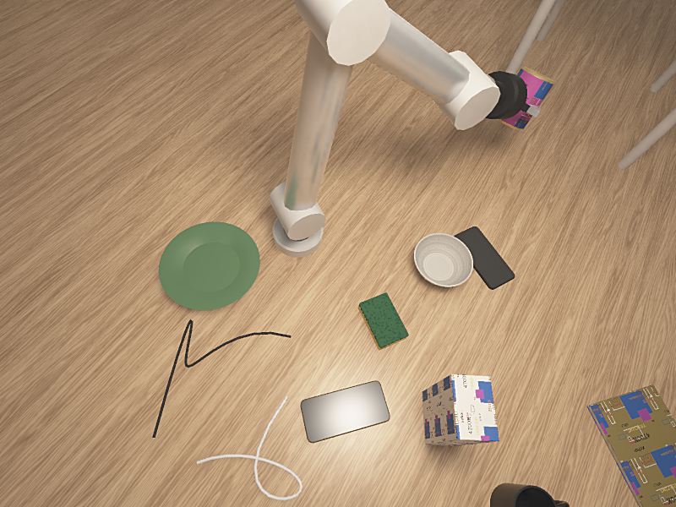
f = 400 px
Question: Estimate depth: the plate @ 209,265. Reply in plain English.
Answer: The scene depth at the plate @ 209,265 is 840 millimeters.

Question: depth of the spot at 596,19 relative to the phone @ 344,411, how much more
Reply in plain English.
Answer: Behind the phone @ 344,411, at a greater camera distance, sits the spot at 596,19, by 669 millimeters.

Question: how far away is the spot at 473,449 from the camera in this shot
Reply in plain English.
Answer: The estimated depth of the spot at 473,449 from the camera is 716 millimeters.

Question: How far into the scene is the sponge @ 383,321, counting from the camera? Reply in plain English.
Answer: In camera coordinates, the sponge @ 383,321 has a depth of 790 millimeters.

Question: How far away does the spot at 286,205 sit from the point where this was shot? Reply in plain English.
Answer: The distance between the lens and the spot at 286,205 is 757 millimeters.

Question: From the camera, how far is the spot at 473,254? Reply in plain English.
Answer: The spot at 473,254 sits 896 millimeters from the camera.

